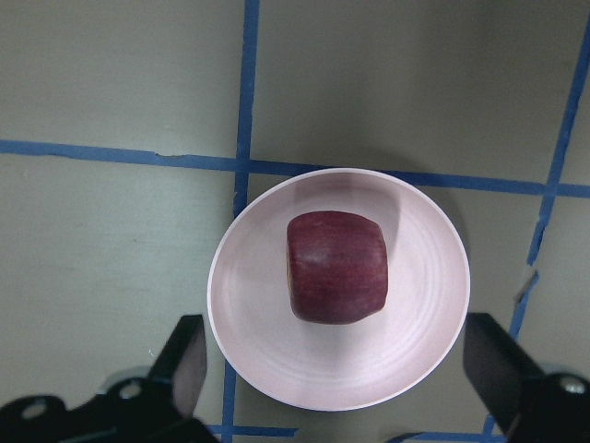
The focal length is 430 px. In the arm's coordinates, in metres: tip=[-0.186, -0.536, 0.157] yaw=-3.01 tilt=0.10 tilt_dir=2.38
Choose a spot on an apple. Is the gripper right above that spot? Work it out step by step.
Apple: at (336, 251)
Spot straight below the gripper: (312, 228)
Error right in the image ≈ 0.014 m
Error up in the image ≈ -0.011 m
Image right, in the arm's axes = (cos(yaw), sin(yaw)) = (cos(-3.01), sin(-3.01)) = (-0.991, -0.131)
Image up, in the arm's axes = (-sin(yaw), cos(yaw)) = (0.131, -0.991)
Move = error right × image right + error up × image up = 0.014 × (-0.991, -0.131) + (-0.011) × (0.131, -0.991) = (-0.015, 0.009) m
Target = tip + move = (-0.186, -0.536) + (-0.015, 0.009) = (-0.201, -0.527) m
Length of the move = √((-0.015)² + 0.009²) = 0.017 m
Lined up (within 0.02 m)? 0.017 < 0.02, so yes
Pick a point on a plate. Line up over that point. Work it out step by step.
Plate: at (314, 366)
Spot straight below the gripper: (312, 228)
Error right in the image ≈ 0.004 m
Error up in the image ≈ -0.139 m
Image right, in the arm's axes = (cos(yaw), sin(yaw)) = (cos(-3.01), sin(-3.01)) = (-0.991, -0.131)
Image up, in the arm's axes = (-sin(yaw), cos(yaw)) = (0.131, -0.991)
Move = error right × image right + error up × image up = 0.004 × (-0.991, -0.131) + (-0.139) × (0.131, -0.991) = (-0.022, 0.137) m
Target = tip + move = (-0.186, -0.536) + (-0.022, 0.137) = (-0.208, -0.399) m
Length of the move = √((-0.022)² + 0.137²) = 0.139 m
Already lined up (within 0.02 m)? 0.139 ≥ 0.02, so no
